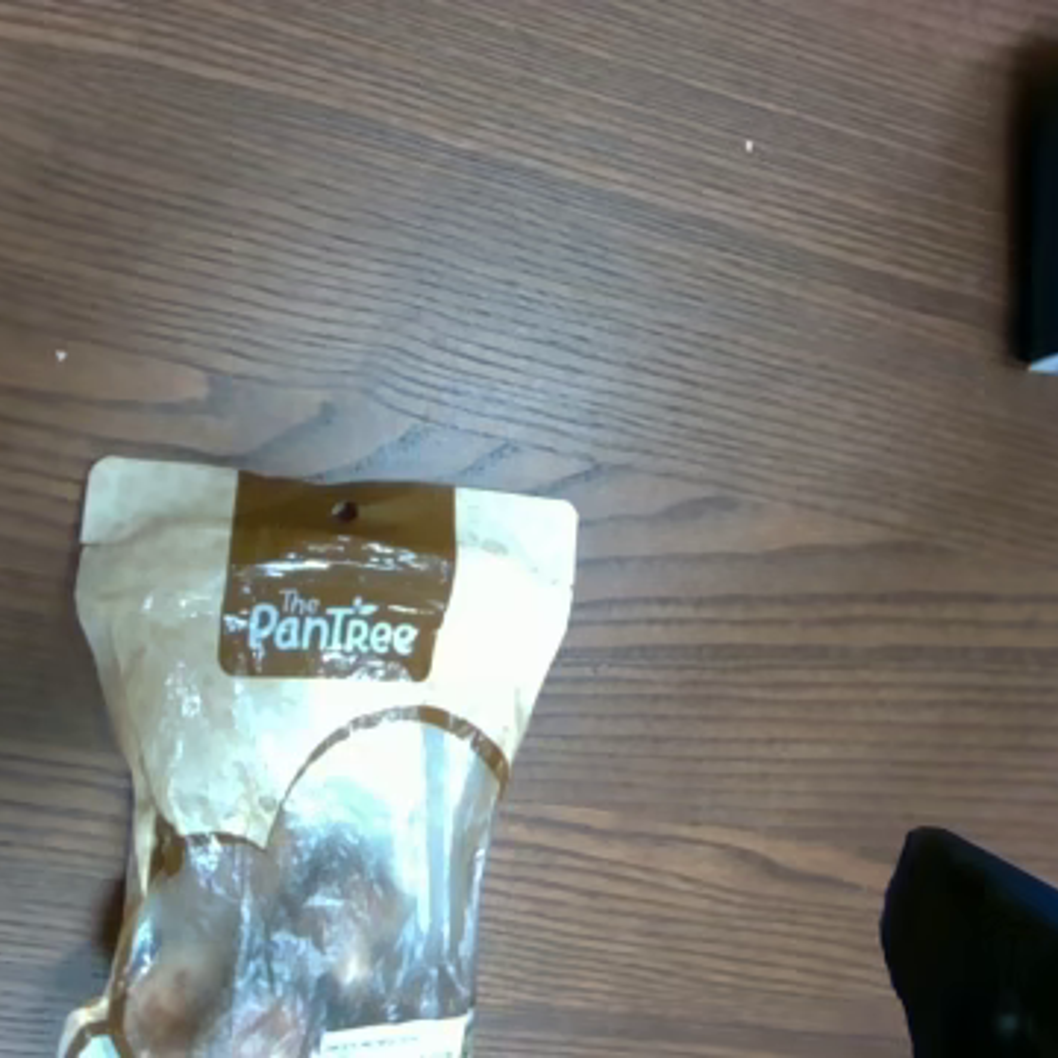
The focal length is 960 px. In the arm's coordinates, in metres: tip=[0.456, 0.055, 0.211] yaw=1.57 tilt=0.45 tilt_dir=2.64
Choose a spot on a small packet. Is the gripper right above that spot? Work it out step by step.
Small packet: at (324, 618)
Spot straight below the gripper: (270, 603)
Offset right in the picture: about 0.016 m
Offset up in the picture: about -0.006 m
Picture right, in the arm's axes = (cos(yaw), sin(yaw)) = (cos(1.57), sin(1.57)) = (0.001, 1.000)
Picture up, in the arm's axes = (-sin(yaw), cos(yaw)) = (-1.000, 0.001)
Move = offset right * picture right + offset up * picture up = 0.016 * (0.001, 1.000) + (-0.006) * (-1.000, 0.001) = (0.006, 0.016) m
Target = tip + move = (0.456, 0.055) + (0.006, 0.016) = (0.462, 0.071) m
Length of the move = sqrt(0.006^2 + 0.016^2) = 0.017 m
Lined up (within 0.02 m)? 0.017 < 0.02, so yes
